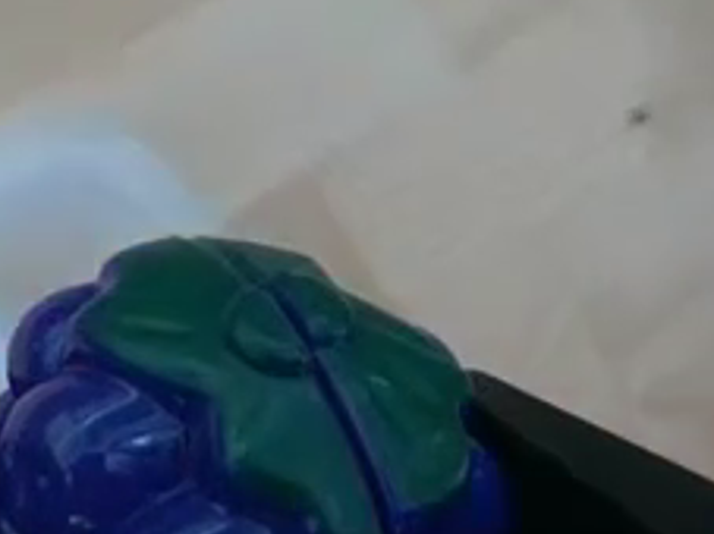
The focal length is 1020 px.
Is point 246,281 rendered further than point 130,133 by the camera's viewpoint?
No

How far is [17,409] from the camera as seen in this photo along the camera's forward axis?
8.2 centimetres

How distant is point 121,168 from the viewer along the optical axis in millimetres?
218

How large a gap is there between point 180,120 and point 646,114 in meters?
0.130

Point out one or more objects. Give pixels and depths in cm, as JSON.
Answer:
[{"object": "dark purple toy blackberry", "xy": [234, 507], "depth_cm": 7.7}]

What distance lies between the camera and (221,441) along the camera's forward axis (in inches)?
3.07

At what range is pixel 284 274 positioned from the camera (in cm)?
9.4

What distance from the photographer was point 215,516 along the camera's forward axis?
0.076m

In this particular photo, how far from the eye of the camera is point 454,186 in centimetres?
25.9

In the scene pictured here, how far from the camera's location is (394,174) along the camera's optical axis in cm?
25.1

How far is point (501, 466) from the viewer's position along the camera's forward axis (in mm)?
95

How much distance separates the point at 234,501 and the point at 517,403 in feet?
0.113

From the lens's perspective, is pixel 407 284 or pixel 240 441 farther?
pixel 407 284

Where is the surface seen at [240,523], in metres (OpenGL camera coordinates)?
(-0.009, -0.019, -0.076)

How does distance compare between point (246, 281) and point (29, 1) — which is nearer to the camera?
point (246, 281)

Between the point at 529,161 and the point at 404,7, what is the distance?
0.164ft

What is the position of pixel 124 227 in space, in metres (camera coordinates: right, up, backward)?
(-0.051, 0.009, -0.217)

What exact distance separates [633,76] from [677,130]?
0.75 inches
